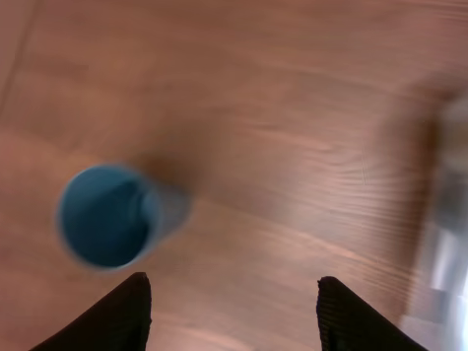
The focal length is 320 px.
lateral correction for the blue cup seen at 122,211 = left
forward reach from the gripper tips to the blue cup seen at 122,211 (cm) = 25.8
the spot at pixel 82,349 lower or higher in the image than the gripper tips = lower
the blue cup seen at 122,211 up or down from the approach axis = down
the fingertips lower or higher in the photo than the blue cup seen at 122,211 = lower
